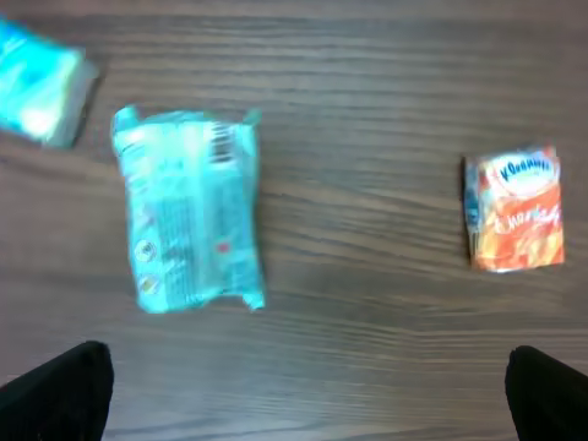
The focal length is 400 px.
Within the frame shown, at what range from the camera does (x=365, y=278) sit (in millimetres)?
259

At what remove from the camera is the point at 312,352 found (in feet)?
0.870

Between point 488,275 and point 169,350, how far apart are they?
0.217m

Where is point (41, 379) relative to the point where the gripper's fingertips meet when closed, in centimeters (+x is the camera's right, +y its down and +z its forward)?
(-5.0, -0.6, -2.2)

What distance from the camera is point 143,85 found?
23.6 cm

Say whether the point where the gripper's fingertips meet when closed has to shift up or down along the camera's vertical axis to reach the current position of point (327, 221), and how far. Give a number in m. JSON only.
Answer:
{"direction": "up", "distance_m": 0.034}

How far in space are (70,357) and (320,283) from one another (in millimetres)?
187

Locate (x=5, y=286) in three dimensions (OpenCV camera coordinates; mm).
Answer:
(-176, 40, 252)

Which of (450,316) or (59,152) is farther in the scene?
(450,316)

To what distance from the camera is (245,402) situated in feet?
0.881

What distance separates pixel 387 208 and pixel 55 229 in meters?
0.204

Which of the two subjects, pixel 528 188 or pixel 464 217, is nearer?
pixel 528 188

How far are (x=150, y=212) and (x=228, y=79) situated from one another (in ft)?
0.296

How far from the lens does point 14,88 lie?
8.00 inches

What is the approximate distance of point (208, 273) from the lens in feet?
0.734

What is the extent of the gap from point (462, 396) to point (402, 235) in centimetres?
12.6

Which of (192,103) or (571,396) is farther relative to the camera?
(192,103)

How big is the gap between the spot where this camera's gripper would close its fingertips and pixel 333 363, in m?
0.184

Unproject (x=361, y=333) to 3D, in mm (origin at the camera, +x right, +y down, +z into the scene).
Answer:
(46, 76, 264)

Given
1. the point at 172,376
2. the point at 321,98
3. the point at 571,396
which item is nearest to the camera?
the point at 571,396

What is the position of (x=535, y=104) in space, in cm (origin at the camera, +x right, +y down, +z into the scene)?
(15.6, -7.4, 24.4)

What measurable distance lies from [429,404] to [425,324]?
6.1 centimetres

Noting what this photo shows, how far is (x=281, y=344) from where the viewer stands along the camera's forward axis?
0.263m

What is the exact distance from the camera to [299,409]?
27.1cm

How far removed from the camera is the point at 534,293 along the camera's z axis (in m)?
0.264

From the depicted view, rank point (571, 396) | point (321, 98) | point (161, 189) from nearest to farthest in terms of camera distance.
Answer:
point (571, 396), point (161, 189), point (321, 98)

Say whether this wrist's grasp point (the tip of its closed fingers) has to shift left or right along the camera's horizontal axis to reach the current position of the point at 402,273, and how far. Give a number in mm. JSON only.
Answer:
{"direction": "right", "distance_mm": 66}
